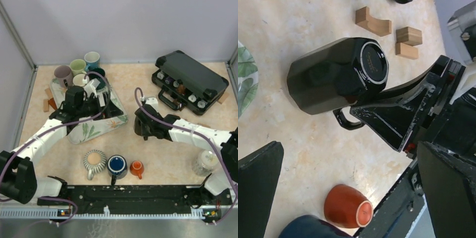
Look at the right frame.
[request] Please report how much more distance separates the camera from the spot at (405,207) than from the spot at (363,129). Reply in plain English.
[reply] That's about 9.5 centimetres.
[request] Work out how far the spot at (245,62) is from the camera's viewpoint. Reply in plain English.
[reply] The camera is 26.2 centimetres from the spot at (245,62).
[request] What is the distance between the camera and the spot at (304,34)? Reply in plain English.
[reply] 33.4 centimetres.
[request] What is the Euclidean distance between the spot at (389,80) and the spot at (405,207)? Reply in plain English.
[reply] That's roughly 27.8 centimetres.
